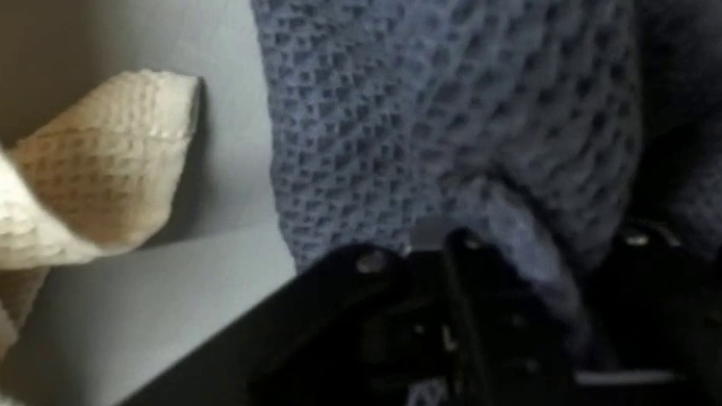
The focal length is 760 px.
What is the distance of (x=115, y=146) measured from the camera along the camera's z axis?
7.16 inches

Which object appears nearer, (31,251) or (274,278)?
(31,251)

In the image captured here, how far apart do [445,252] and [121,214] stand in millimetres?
95

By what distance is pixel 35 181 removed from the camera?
0.595 feet

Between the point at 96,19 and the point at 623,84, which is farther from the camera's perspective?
the point at 96,19

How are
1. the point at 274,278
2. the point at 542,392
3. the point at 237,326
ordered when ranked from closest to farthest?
the point at 542,392, the point at 237,326, the point at 274,278

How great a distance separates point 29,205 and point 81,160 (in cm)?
2.8

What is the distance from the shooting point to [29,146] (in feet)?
0.601

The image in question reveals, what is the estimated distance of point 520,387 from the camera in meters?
0.086

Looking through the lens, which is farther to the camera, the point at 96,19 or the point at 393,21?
the point at 96,19

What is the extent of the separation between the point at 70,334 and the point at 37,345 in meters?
0.011

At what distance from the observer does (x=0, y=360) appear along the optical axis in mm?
211

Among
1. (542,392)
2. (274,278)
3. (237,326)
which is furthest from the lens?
(274,278)

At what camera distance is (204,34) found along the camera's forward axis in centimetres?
18.2

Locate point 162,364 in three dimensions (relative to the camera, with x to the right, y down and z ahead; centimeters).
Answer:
(-5.7, 4.6, 22.4)

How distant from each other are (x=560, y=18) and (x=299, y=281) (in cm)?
5.6

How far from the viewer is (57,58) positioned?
0.189m

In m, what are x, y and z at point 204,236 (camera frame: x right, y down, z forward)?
(-0.042, 0.009, 0.205)

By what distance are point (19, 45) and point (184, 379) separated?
0.419 feet

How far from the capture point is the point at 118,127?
18.2 cm

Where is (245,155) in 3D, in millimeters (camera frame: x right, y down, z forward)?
(-29, -12, 194)

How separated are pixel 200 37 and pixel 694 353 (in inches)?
5.24

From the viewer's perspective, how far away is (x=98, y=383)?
230 millimetres
